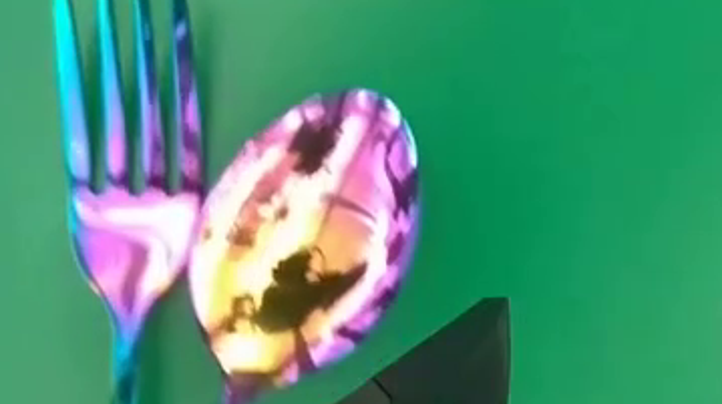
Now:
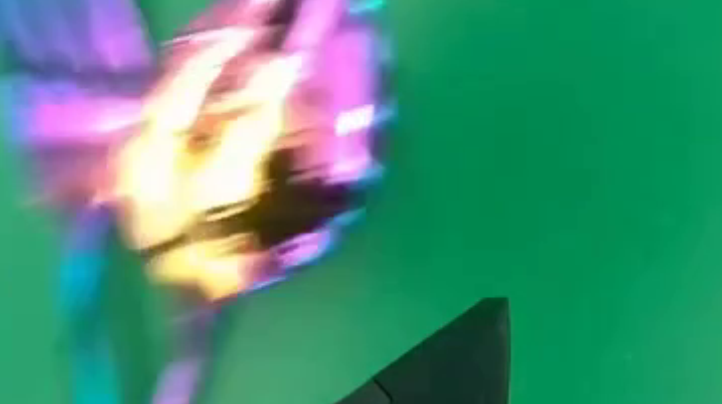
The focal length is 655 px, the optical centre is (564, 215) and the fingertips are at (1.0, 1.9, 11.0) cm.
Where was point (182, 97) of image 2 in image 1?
[228, 204]
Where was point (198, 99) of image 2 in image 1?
[240, 206]
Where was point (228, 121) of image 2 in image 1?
[265, 225]
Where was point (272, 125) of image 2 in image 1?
[305, 228]
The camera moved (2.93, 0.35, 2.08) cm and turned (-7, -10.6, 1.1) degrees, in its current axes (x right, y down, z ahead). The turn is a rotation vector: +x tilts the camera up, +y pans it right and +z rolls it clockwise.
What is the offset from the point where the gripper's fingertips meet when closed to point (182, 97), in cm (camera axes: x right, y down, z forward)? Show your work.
Same point in image 1: (228, 204)
Lens distortion: small
With the camera's turn undone = (228, 204) rotated by (7, 10.6, -1.1) degrees = (366, 132)
Disparity in x = 366 - 182 = 184 px
Pixels from centre = 366 - 564 = -198 px
Depth = (focal length * move right - pixels from centre * move ahead) / disparity = (655 * 2.93 - (-198) * 2.08) / 184 = (1919.15 - (-411.84)) / 184 = 2330.99 / 184 = 12.7 cm
Right of the camera = (x - centre x) * depth / focal length = (182 - 564) * 12.7 / 655 = -7.4 cm
Down from the camera = (y - centre y) * depth / focal length = (97 - 215) * 12.7 / 655 = -2.3 cm
Offset = (right, down, depth) - fingertips = (-7.4, -2.3, 12.7) - (1.0, 1.9, 11.0) = (-8.4, -4.2, 1.7) cm
Between the fingers? no
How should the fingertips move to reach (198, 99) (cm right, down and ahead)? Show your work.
Same point in image 1: (240, 206)
Lens distortion: small
With the camera's turn undone = (240, 206) rotated by (7, 10.6, -1.1) degrees = (377, 133)
Disparity in x = 377 - 198 = 179 px
Pixels from centre = 377 - 564 = -187 px
Depth = (focal length * move right - pixels from centre * move ahead) / disparity = (655 * 2.93 - (-187) * 2.08) / 179 = (1919.15 - (-388.96)) / 179 = 2308.11 / 179 = 12.9 cm
Right of the camera = (x - centre x) * depth / focal length = (198 - 564) * 12.9 / 655 = -7.2 cm
Down from the camera = (y - centre y) * depth / focal length = (99 - 215) * 12.9 / 655 = -2.3 cm
Offset = (right, down, depth) - fingertips = (-7.2, -2.3, 12.9) - (1.0, 1.9, 11.0) = (-8.2, -4.2, 1.9) cm
Between the fingers? no
